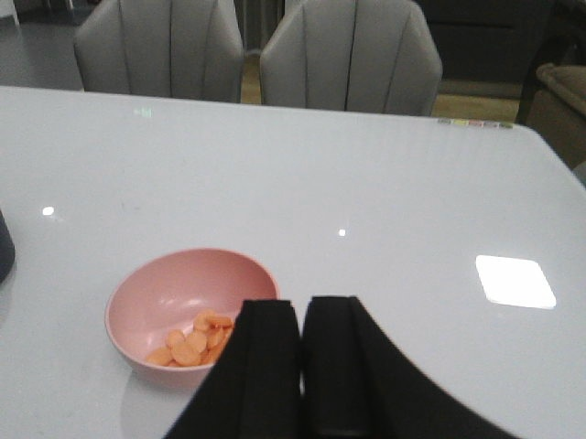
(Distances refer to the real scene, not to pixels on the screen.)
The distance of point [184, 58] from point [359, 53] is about forty-nine centimetres.
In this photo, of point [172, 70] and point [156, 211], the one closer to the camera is point [156, 211].
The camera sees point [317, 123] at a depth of eighty-two centimetres.
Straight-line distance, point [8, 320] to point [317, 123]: fifty-seven centimetres.
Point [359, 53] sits one hundred twenty-one centimetres from the camera.
